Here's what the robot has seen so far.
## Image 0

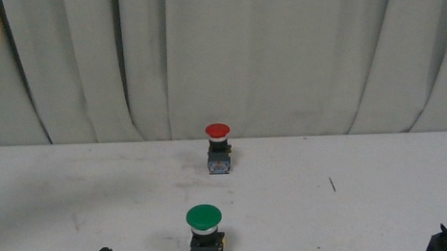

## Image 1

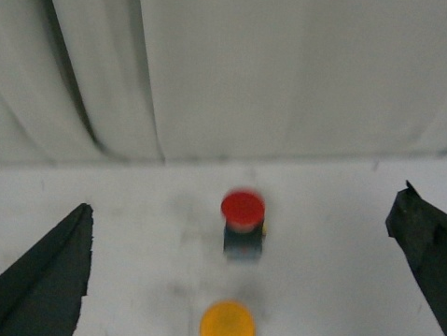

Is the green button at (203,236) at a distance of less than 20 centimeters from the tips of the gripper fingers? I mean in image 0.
no
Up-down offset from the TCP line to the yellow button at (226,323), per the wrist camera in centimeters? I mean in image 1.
17.6 down
